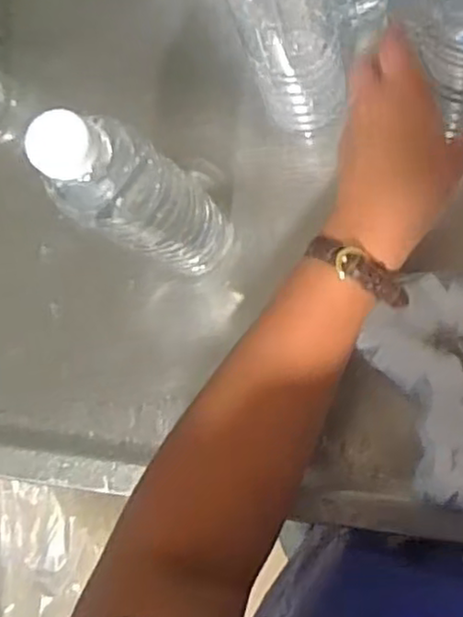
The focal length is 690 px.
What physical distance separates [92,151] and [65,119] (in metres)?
0.018

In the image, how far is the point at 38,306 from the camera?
548mm

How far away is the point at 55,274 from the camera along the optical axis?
0.557m

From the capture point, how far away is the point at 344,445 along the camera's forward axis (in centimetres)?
55.2

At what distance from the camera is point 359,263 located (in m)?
0.350

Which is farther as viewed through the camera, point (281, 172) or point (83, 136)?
point (281, 172)

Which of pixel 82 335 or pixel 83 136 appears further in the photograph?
pixel 82 335

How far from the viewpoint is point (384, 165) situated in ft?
1.221

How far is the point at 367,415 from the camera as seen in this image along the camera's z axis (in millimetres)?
553

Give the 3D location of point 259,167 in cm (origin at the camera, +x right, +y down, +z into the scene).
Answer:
(2.3, -10.8, 53.6)

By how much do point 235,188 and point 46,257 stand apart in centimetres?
15.5

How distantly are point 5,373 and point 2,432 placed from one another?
44 mm

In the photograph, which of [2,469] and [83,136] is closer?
[83,136]

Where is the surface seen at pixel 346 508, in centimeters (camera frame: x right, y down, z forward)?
(8.2, 14.1, 47.6)

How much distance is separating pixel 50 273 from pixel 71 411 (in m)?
0.108

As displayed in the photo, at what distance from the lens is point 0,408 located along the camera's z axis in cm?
54.4

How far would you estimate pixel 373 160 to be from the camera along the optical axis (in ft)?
1.231

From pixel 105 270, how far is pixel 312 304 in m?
0.232

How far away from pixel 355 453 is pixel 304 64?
0.300 metres

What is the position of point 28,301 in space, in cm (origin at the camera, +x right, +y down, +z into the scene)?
(-15.0, -0.5, 55.0)

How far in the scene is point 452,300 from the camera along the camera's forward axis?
45.7 cm
